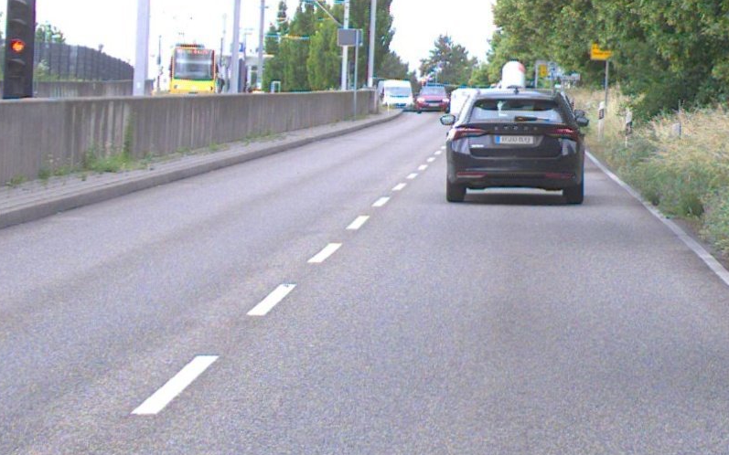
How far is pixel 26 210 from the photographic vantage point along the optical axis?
106 feet

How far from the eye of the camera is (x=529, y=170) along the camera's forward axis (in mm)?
38560

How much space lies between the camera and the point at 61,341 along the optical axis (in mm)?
18243

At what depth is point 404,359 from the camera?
17333mm

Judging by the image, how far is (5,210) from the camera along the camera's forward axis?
3202 centimetres

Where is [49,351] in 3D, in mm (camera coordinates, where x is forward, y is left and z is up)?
(17714, 1760, -690)

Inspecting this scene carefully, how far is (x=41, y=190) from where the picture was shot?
1414 inches

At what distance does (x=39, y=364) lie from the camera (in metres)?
16.9

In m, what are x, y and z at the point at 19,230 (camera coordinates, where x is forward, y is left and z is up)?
(30.96, 3.37, -0.03)

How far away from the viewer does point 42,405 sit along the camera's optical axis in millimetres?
14971

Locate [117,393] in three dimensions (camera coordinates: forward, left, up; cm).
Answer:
(1537, 120, -80)

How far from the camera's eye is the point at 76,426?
13868mm
